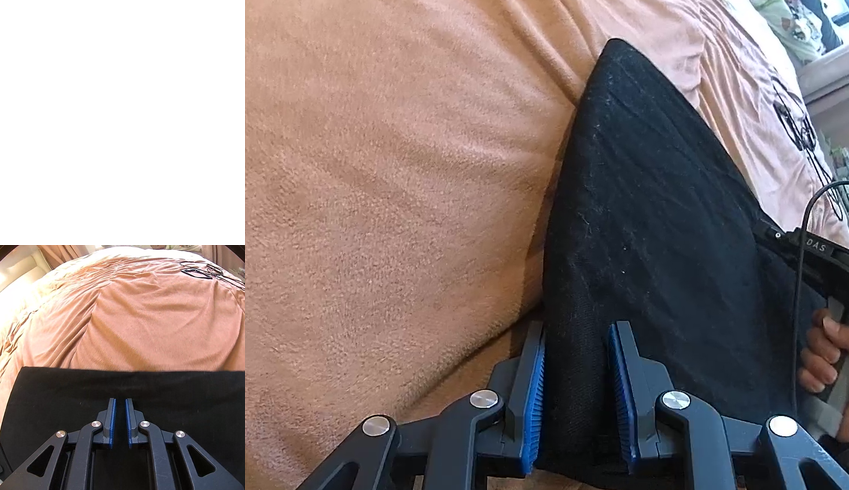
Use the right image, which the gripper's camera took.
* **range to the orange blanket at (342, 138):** 12.5cm
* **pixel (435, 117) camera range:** 15.4cm
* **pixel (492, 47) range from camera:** 18.7cm
